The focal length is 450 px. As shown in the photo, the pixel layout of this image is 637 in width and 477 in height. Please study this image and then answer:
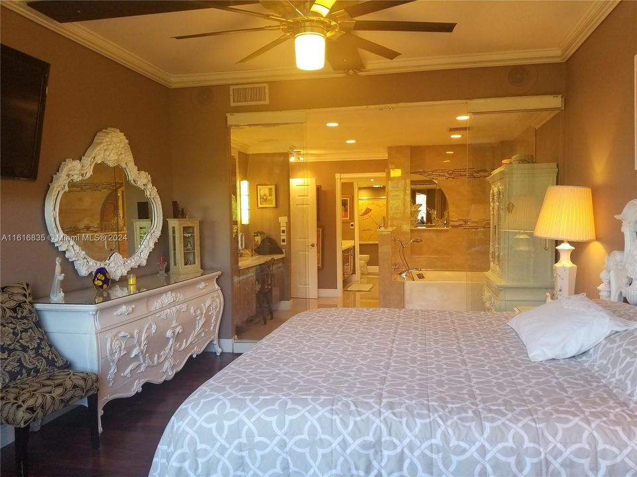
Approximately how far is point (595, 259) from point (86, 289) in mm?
3619

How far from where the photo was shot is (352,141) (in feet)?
21.2

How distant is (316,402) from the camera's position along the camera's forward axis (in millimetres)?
1569

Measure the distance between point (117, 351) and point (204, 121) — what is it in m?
2.45

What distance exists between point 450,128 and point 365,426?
4956 millimetres

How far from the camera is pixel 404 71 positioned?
4039mm

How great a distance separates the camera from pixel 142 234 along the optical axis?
3959 mm

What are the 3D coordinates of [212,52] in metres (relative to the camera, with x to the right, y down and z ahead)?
(-0.87, -1.52, 3.70)

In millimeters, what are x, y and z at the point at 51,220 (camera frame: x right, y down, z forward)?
(-1765, -116, 2994)

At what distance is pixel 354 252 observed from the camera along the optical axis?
9.52 metres

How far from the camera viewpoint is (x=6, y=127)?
2.52m

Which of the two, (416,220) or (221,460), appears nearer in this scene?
(221,460)

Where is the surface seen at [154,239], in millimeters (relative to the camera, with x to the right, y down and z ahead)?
(-1487, 9, 4102)

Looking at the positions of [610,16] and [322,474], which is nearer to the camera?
[322,474]

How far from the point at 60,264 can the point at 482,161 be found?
141 inches

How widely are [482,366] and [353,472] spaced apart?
753mm

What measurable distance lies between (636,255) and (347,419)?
5.96 ft

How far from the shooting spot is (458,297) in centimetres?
569

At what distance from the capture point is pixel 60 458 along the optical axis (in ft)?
8.36

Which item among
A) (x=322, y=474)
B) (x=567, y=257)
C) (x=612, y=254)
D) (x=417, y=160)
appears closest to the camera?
(x=322, y=474)

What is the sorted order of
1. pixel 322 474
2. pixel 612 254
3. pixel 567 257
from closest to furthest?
1. pixel 322 474
2. pixel 612 254
3. pixel 567 257

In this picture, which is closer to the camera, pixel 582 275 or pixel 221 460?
pixel 221 460

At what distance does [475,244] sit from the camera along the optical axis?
4.45 meters
